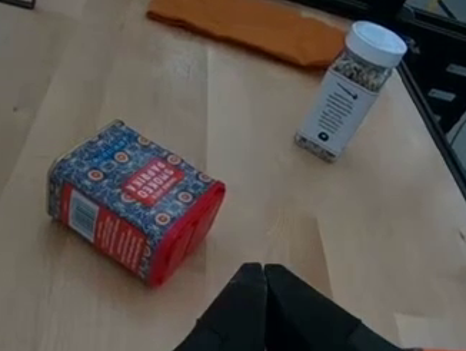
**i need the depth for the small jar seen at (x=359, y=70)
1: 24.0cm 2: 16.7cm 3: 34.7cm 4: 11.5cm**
3

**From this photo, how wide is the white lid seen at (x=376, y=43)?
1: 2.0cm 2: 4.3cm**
2

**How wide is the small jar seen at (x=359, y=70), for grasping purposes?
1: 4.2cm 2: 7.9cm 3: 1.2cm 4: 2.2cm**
1

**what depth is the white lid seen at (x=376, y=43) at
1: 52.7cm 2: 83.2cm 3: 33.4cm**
3

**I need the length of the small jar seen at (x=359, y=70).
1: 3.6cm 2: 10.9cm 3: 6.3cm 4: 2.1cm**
2

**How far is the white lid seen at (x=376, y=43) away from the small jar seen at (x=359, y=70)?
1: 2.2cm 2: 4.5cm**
1

